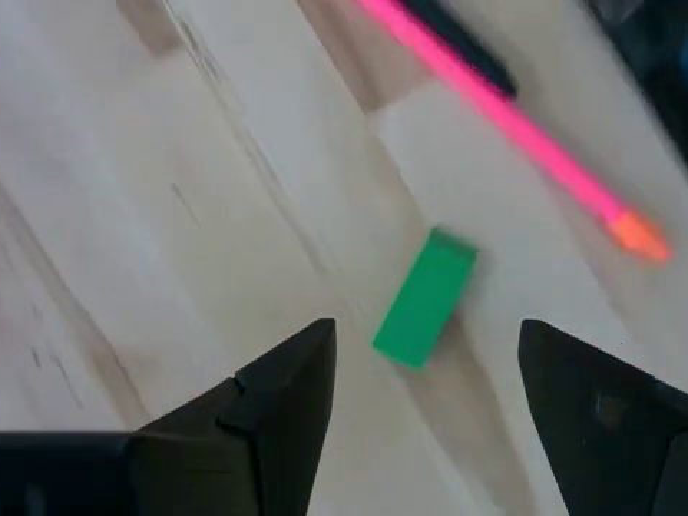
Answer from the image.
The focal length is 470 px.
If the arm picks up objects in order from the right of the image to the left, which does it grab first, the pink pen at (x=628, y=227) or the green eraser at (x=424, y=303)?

the pink pen

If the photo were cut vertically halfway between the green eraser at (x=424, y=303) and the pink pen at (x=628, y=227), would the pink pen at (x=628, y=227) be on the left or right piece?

right

